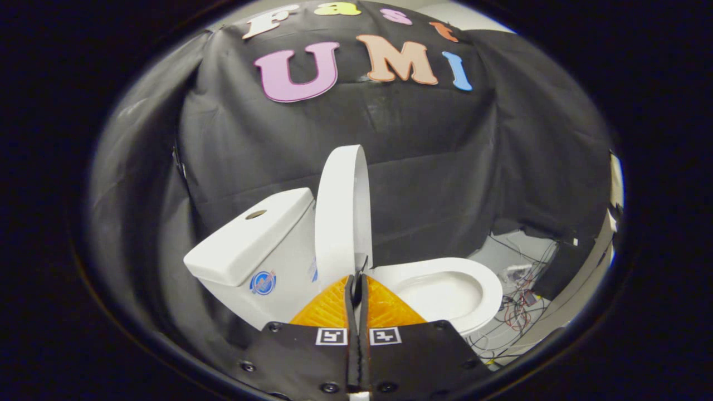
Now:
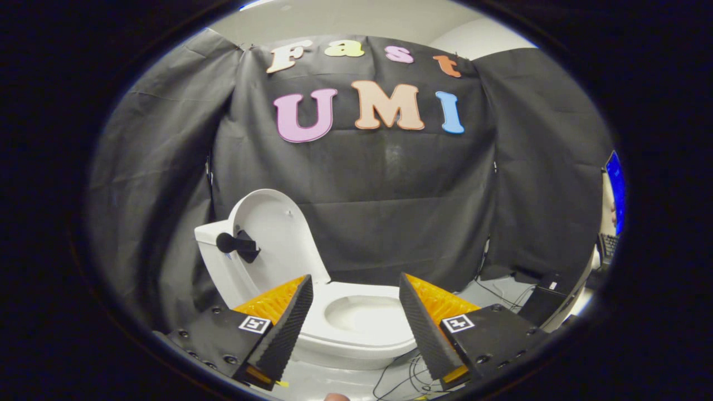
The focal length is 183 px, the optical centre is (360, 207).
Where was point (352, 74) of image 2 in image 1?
[353, 29]
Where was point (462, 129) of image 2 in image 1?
[470, 87]
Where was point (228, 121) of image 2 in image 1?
[194, 96]
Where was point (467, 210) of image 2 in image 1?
[481, 167]
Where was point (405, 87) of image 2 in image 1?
[413, 44]
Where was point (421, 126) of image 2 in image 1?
[435, 81]
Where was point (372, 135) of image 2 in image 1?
[386, 89]
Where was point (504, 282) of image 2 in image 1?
[516, 236]
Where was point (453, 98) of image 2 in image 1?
[458, 58]
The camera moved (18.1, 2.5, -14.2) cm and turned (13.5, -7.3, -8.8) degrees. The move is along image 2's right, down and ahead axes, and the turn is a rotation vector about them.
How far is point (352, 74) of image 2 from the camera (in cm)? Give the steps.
In image 1: (353, 29)
Lens distortion: too large to triangulate
Depth by eye ~ 66.8 cm
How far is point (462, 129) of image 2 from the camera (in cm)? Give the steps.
In image 1: (470, 87)
Lens distortion: too large to triangulate
Depth by eye ~ 80.3 cm
